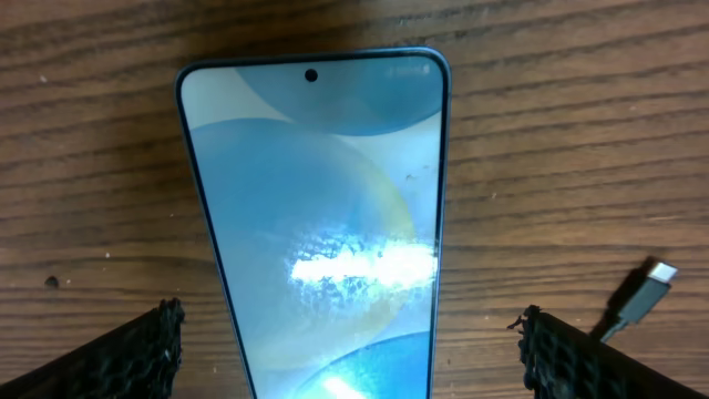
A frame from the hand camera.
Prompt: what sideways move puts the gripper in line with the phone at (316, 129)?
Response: Left: 1.0 cm.

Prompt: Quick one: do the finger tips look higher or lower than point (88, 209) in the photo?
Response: Lower.

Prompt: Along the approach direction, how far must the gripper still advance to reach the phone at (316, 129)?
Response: 2.9 cm.

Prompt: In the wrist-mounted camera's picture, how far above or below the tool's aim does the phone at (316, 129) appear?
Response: Up: 4.5 cm.

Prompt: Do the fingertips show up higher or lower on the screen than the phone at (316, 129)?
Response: Lower.

